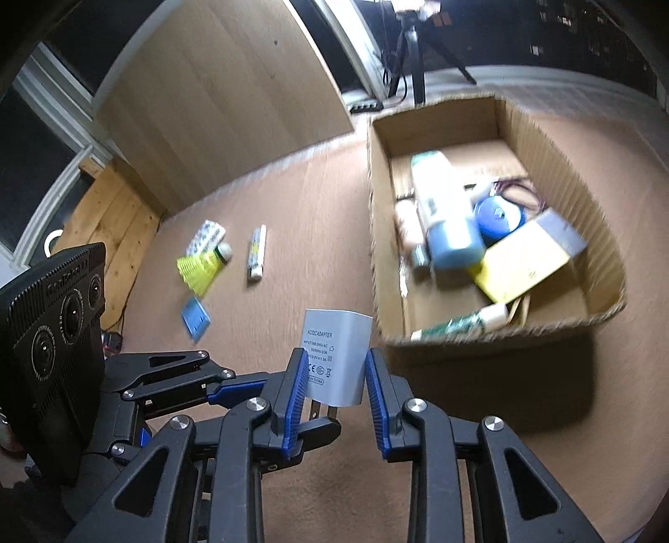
**How much distance separates the camera from the point at (394, 140) (inches)? Tell me briefly.**
Roughly 10.7 inches.

**Please tell me the depth of the point at (284, 218) as seen from the camera. Report lengths in inches. Tell me briefly.**
Close to 13.2 inches.

**What's the distance from my viewpoint to the point at (520, 123) (inches)? Tell me briefly.**
The point at (520, 123) sits about 7.1 inches away.

**Depth to the point at (501, 369), please. Report lengths in inches. Tell me briefly.**
Its depth is about 5.9 inches.

